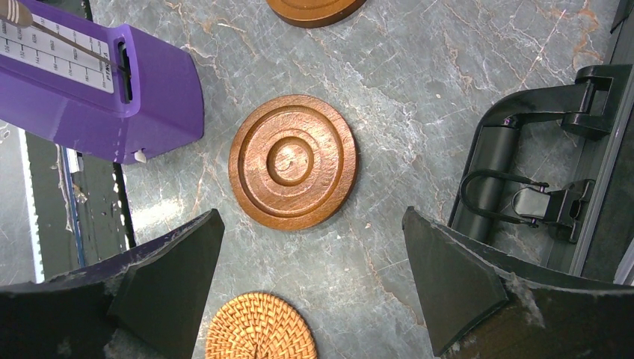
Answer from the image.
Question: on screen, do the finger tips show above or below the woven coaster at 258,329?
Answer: above

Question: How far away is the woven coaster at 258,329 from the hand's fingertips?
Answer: approx. 15.3 cm

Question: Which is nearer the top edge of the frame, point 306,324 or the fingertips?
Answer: the fingertips

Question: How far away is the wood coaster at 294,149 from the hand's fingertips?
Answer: approx. 12.2 cm

